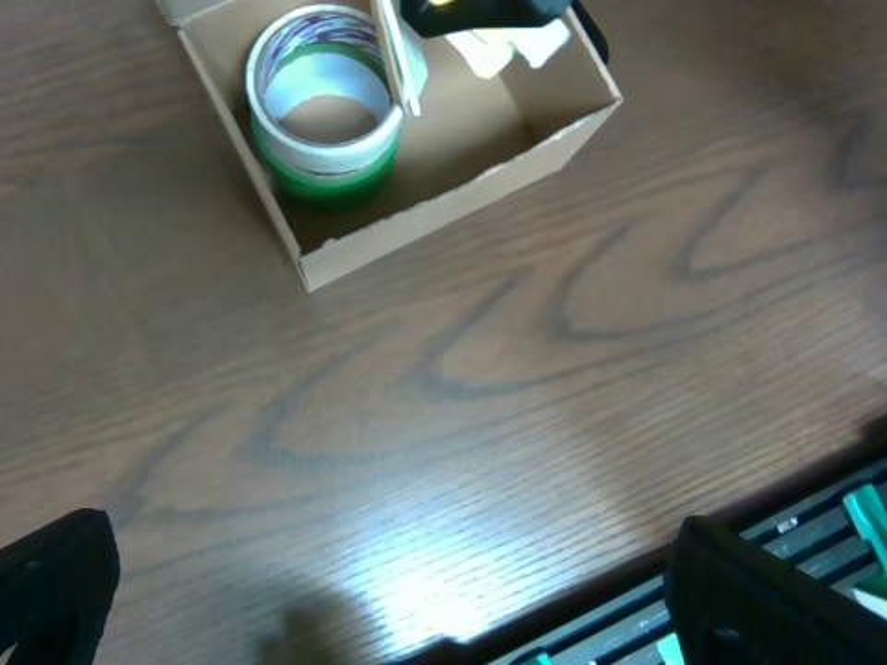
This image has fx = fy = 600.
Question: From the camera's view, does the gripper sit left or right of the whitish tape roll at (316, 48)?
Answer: right

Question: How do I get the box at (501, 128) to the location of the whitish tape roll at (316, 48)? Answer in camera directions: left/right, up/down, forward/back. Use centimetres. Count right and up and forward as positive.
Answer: [-12.0, +2.8, -5.7]

